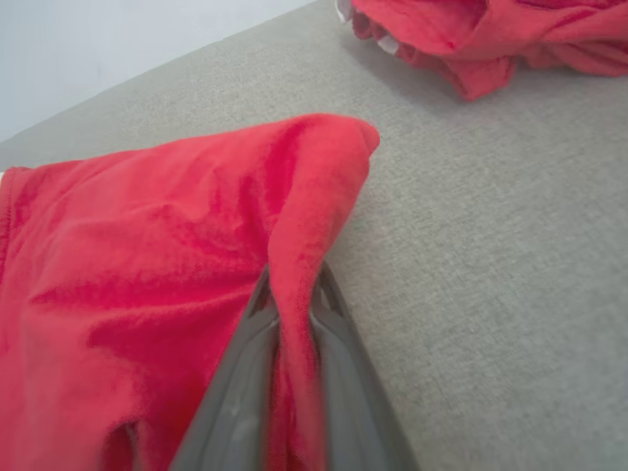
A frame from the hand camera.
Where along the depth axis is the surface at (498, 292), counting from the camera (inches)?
4.5 inches from the camera.
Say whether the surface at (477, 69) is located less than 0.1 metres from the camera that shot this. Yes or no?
No
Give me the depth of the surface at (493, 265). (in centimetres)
It's roughly 11.9 centimetres from the lens.
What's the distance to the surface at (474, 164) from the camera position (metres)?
Its depth is about 0.147 metres.
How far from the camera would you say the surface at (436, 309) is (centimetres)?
Roughly 11.4 centimetres from the viewpoint.
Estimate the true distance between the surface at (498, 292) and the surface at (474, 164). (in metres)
approx 0.062 metres
